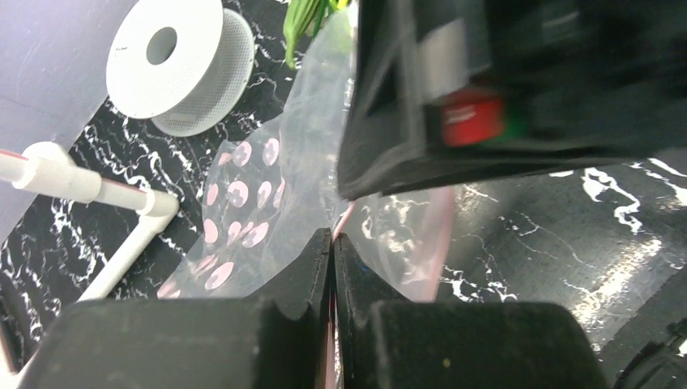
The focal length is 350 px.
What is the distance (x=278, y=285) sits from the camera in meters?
0.088

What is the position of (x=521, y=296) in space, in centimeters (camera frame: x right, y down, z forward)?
(15.6, 8.3, 29.4)

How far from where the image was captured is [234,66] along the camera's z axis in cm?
47.2

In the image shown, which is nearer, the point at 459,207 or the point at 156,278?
the point at 459,207

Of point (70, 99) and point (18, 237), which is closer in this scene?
point (70, 99)

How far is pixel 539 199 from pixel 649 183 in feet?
0.259

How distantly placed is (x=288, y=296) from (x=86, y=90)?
647 mm

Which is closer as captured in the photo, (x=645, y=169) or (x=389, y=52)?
(x=389, y=52)

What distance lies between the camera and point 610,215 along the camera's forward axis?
0.924 ft

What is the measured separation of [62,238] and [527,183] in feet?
2.139

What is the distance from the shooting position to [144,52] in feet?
1.494

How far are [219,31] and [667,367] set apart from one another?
51.7cm

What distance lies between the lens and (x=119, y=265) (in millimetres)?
453

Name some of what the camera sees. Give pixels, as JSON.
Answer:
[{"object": "zipper", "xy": [441, 235]}, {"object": "zip-top bag", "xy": [243, 202]}]

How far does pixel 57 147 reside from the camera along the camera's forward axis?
34.5cm

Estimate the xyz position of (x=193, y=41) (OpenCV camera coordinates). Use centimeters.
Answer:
(-17.4, -18.9, 42.1)

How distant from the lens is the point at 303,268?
0.100m

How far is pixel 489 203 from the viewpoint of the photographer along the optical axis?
31.8 centimetres
